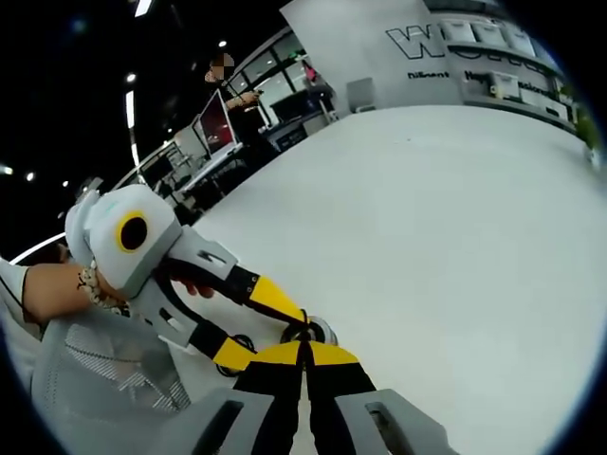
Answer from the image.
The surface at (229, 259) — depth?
15.0 cm.
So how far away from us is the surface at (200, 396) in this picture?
13.4 cm.
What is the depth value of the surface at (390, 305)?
14.5 cm.
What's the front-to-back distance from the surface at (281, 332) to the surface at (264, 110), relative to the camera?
311.6 cm.
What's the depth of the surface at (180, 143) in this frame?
395.2 cm.
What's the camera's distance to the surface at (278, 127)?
192.1 cm.
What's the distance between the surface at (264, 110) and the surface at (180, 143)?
247.0 cm.
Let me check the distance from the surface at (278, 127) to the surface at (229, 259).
219.2 cm.
